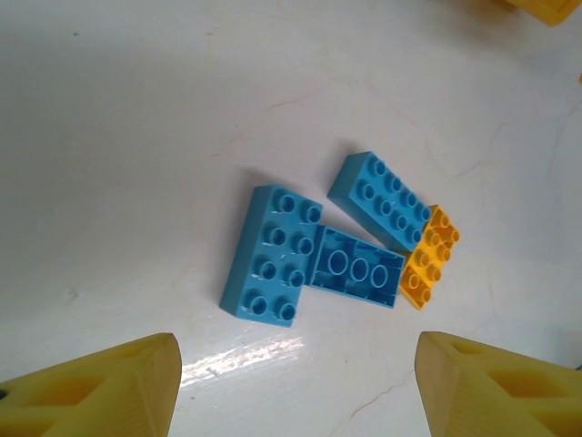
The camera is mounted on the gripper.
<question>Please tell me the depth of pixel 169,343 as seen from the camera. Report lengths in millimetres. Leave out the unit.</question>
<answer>88</answer>
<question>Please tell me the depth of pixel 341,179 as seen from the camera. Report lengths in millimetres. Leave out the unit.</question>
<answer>208</answer>
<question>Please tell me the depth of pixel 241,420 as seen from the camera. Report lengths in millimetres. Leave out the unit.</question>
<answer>181</answer>
